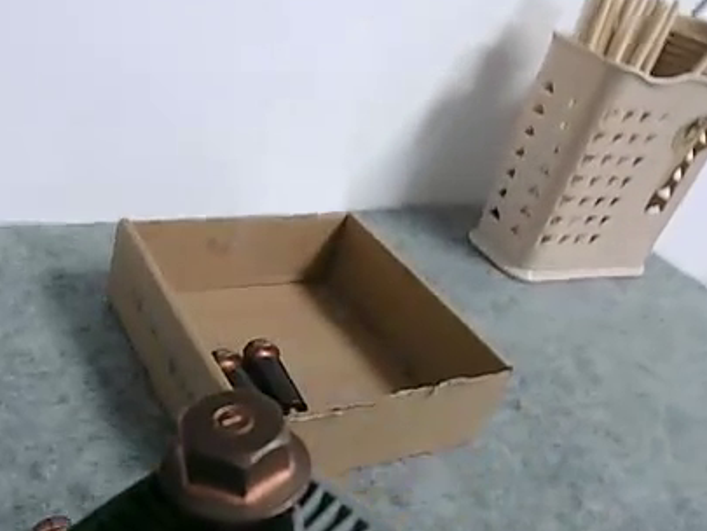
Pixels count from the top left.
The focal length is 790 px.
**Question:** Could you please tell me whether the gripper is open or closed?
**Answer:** Not clear from this view

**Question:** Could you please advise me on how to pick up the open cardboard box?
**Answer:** Lift it gently and keep it level so that the items inside don't roll or fall out.

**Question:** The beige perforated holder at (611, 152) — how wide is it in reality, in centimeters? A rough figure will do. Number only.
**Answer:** 15

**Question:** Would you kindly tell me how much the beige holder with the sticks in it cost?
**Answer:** I'm sorry, but I can't tell its price from a photo.

